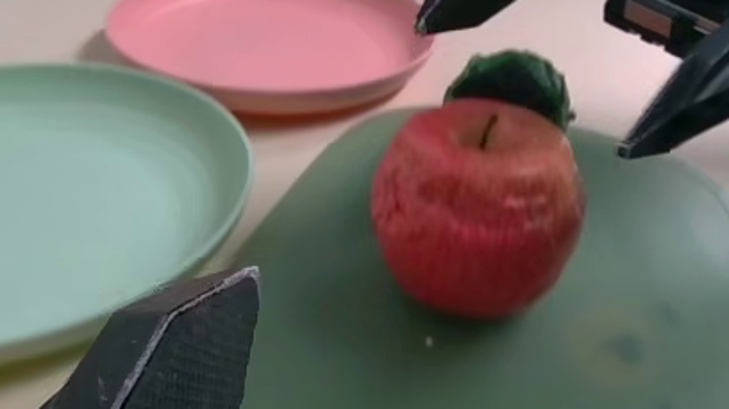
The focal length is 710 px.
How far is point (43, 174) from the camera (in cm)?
31.2
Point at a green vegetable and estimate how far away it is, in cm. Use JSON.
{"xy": [511, 79], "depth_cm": 30.5}
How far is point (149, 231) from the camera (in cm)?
28.5
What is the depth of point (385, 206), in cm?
23.3
